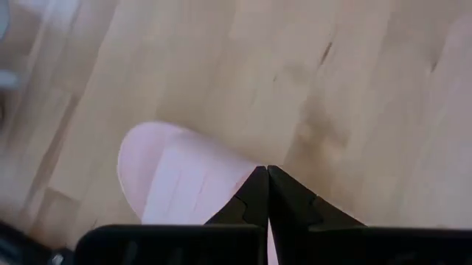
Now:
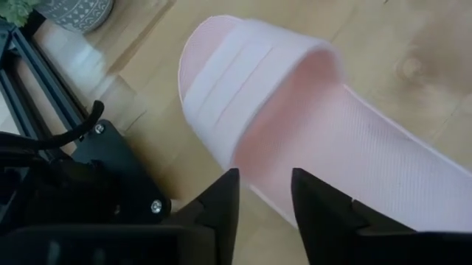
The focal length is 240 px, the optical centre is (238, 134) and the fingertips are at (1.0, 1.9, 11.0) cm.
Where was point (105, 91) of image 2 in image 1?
[40, 207]
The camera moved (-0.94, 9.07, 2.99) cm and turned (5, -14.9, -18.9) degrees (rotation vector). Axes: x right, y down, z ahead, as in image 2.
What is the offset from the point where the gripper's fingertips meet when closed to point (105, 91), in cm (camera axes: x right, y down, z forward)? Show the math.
Match in image 1: (40, 207)
Lens distortion: small
Corrected for the turn = (40, 207) rotated by (-5, 14.9, 18.9) degrees = (112, 167)
Disparity in y = 167 − 91 = 76 px
Pixels from centre = 167 − 134 = 33 px
Depth = (focal length × move down − pixels from centre × move ahead) / disparity = (240 × 9.07 − 33 × 2.99) / 76 = (2176.8 − 98.67) / 76 = 2078.13 / 76 = 27.3 cm
Right of the camera = (x − centre x) × depth / focal length = (105 − 238) × 27.3 / 240 = -15.1 cm
Down from the camera = (y − centre y) × depth / focal length = (91 − 134) × 27.3 / 240 = -4.9 cm
Offset = (right, down, depth) − fingertips = (-15.1, -4.9, 27.3) − (1.0, 1.9, 11.0) = (-16.1, -6.8, 16.3) cm
Between the fingers? no
